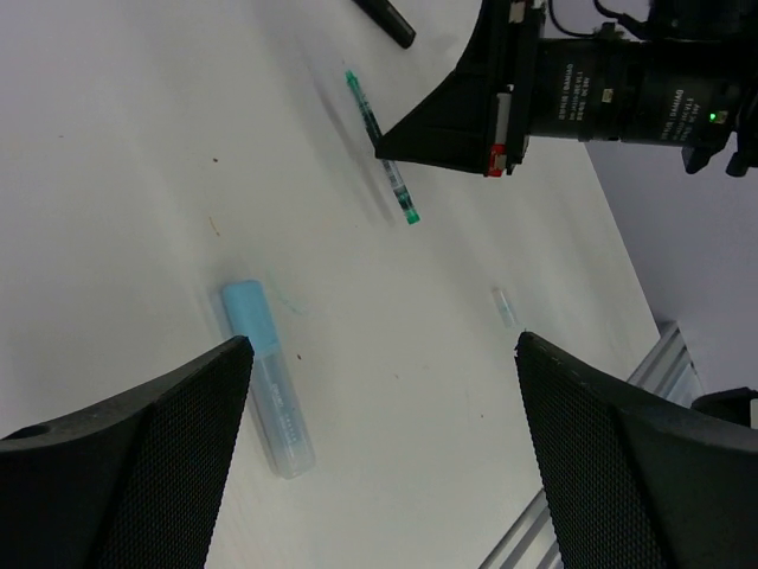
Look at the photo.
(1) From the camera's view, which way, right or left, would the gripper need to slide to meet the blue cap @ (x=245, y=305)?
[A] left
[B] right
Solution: [A]
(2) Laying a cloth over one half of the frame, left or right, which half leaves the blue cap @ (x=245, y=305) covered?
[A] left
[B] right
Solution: [A]
